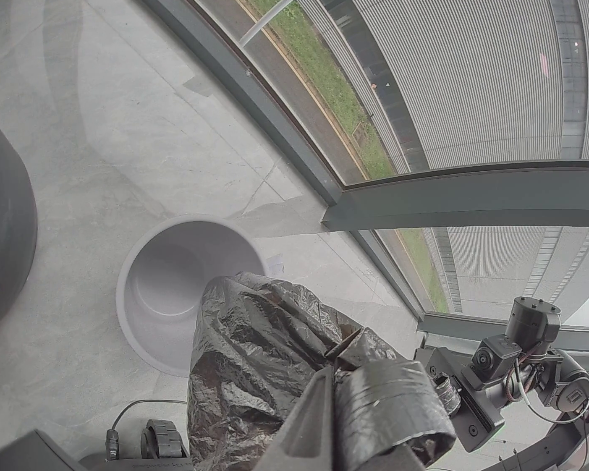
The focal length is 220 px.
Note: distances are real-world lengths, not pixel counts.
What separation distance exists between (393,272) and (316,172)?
2.219ft

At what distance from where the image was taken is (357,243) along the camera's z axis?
2.839 ft

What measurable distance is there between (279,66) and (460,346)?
197.7 cm

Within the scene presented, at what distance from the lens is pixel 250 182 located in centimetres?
56.2

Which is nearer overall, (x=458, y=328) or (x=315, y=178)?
(x=315, y=178)

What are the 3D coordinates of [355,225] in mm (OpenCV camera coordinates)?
(186, -33, 648)

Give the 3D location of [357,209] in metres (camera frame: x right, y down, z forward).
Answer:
(0.186, -0.081, 0.634)

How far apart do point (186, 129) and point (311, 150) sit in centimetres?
35.5

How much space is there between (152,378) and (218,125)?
1.976ft

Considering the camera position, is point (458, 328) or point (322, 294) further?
point (458, 328)

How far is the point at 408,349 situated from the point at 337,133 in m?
1.54

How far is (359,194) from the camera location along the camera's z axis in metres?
0.66

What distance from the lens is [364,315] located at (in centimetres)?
91.4

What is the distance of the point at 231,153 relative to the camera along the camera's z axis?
52.4 cm

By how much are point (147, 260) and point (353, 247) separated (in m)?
0.69

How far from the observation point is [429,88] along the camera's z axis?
1.217 ft

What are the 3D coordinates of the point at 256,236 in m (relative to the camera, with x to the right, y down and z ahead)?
(-0.100, 0.003, 0.581)

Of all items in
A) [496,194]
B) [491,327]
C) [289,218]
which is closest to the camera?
[496,194]

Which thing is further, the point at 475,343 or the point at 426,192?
the point at 475,343

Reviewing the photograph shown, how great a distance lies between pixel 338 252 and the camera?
78.8cm

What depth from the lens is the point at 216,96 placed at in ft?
1.60

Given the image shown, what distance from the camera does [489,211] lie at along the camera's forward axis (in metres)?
0.36

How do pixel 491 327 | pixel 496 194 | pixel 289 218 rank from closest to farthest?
1. pixel 496 194
2. pixel 289 218
3. pixel 491 327
